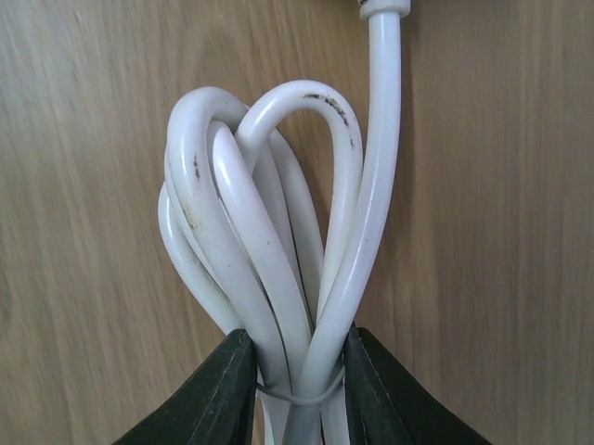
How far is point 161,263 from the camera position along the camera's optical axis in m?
0.10

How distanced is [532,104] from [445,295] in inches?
2.51

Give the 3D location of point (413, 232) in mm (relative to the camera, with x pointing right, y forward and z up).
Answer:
(35, 111, -3)

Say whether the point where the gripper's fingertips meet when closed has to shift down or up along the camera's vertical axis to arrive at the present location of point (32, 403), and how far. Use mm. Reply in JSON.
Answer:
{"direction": "down", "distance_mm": 21}

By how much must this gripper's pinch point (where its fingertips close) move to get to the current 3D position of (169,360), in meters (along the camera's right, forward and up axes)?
(-0.040, 0.015, -0.009)

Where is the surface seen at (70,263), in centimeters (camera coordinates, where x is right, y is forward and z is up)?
(-6.4, 10.1, -1.1)

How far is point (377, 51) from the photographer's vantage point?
3.47 inches

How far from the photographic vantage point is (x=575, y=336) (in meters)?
0.12

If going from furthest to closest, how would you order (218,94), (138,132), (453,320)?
(453,320) > (138,132) > (218,94)

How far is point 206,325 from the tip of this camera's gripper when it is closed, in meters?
0.03

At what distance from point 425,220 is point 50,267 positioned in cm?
11.0

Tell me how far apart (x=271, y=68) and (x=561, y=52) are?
8.5 centimetres

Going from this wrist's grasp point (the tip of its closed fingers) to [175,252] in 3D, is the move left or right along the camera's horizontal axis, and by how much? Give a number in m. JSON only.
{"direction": "left", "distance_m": 0.030}

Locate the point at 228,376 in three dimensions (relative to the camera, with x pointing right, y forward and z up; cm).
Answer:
(-1.3, 6.7, -2.8)

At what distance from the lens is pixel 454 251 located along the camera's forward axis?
0.11 m

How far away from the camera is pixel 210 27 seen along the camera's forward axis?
0.09 m

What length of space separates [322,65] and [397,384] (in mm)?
80

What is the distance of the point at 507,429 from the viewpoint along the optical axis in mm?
130

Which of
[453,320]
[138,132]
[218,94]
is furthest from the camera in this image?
[453,320]

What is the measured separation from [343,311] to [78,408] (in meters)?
0.09

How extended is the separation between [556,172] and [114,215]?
13.3 cm

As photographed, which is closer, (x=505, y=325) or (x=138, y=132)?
(x=138, y=132)

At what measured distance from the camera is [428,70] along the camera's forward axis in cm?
10.2

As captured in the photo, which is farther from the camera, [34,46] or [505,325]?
[505,325]

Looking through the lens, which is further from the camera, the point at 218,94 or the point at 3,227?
the point at 3,227

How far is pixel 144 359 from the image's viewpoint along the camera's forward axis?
0.359 feet

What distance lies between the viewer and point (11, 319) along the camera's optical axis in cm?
10.3
